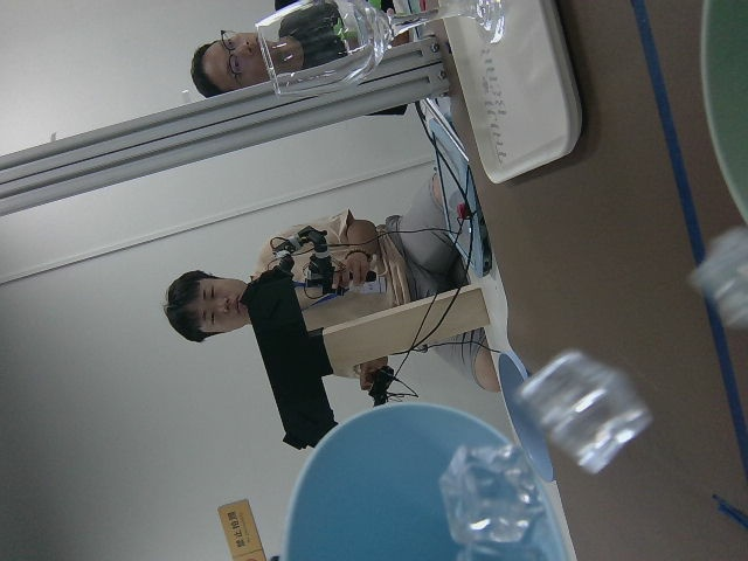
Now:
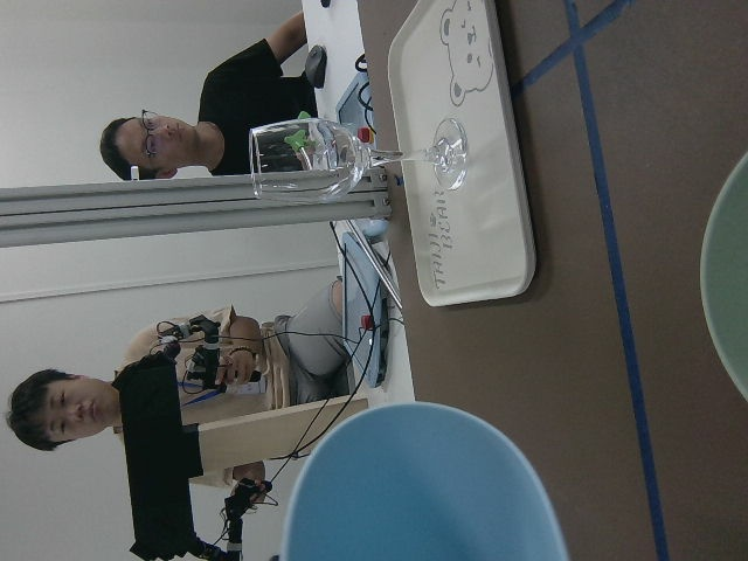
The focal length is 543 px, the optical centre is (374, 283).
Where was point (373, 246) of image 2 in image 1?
[454, 128]
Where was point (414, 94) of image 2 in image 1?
out of view
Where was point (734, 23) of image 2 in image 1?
out of view
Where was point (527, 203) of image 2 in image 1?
[564, 41]
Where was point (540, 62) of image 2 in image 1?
out of view
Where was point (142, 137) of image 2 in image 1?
[225, 59]
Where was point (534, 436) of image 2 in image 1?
[607, 312]
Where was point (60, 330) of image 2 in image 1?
[205, 257]
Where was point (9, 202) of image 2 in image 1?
[81, 149]
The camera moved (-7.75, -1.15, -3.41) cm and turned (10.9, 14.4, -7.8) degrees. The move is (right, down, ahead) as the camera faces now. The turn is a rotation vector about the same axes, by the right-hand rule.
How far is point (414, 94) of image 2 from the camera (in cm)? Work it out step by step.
Match in image 1: out of view, so can't triangulate
Depth ≈ 61.1 cm
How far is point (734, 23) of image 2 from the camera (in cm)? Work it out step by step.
Match in image 1: out of view, so can't triangulate
Depth ≈ 26.1 cm
